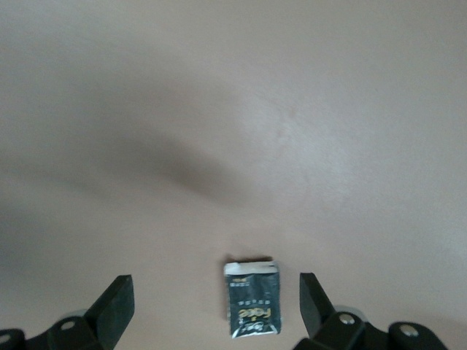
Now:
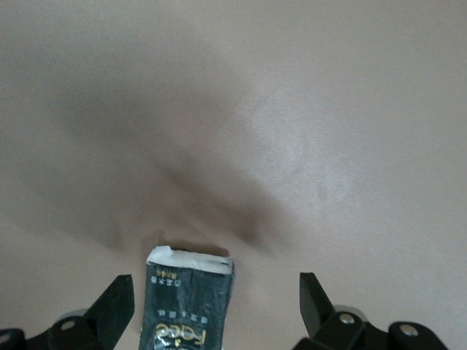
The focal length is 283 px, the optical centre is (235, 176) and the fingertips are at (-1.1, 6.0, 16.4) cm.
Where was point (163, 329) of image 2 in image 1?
[243, 312]
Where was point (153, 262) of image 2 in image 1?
[229, 274]
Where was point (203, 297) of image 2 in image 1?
[264, 289]
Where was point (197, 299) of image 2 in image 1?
[260, 291]
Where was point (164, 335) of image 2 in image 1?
[244, 316]
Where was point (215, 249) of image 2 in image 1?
[263, 257]
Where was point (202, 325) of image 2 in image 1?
[266, 305]
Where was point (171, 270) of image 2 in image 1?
[241, 276]
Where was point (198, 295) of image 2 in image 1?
[260, 288]
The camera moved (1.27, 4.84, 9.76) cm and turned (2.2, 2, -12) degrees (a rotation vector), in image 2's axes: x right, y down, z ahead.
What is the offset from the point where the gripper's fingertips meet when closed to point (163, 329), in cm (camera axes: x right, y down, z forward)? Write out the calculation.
Match in image 1: (243, 312)
Lens distortion: small
Without the rotation = (243, 312) rotated by (-2.2, -2, 12) degrees = (203, 323)
Parallax in x = 203 − 163 = 40 px
Pixels from centre = 203 − 235 = -32 px
Depth = (focal length × move right − pixels from centre × move ahead) ÷ parallax = (283 × 1.27 − (-32) × 9.76) ÷ 40 = (359.41 − (-312.32)) ÷ 40 = 671.73 ÷ 40 = 16.8 cm
Right of the camera = (x − centre x) × depth ÷ focal length = (163 − 235) × 16.8 ÷ 283 = -4.3 cm
Down from the camera = (y − centre y) × depth ÷ focal length = (329 − 176) × 16.8 ÷ 283 = 9.1 cm
From the fingertips = (right, down, depth) − fingertips = (-4.3, 9.1, 16.8) − (-1.1, 6.0, 16.4) = (-3.2, 3.1, 0.4) cm
Between the fingers? no
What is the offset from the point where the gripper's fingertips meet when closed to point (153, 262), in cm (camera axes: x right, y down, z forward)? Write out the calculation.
Match in image 1: (229, 274)
Lens distortion: small
Without the rotation = (229, 274) rotated by (-2.2, -2, 12) degrees = (197, 282)
Parallax in x = 197 − 153 = 44 px
Pixels from centre = 197 − 235 = -38 px
Depth = (focal length × move right − pixels from centre × move ahead) ÷ parallax = (283 × 1.27 − (-38) × 9.76) ÷ 44 = (359.41 − (-370.88)) ÷ 44 = 730.29 ÷ 44 = 16.6 cm
Right of the camera = (x − centre x) × depth ÷ focal length = (153 − 235) × 16.6 ÷ 283 = -4.8 cm
Down from the camera = (y − centre y) × depth ÷ focal length = (262 − 176) × 16.6 ÷ 283 = 5.0 cm
From the fingertips = (right, down, depth) − fingertips = (-4.8, 5.0, 16.6) − (-1.1, 6.0, 16.4) = (-3.7, -1.0, 0.2) cm
Between the fingers? maybe
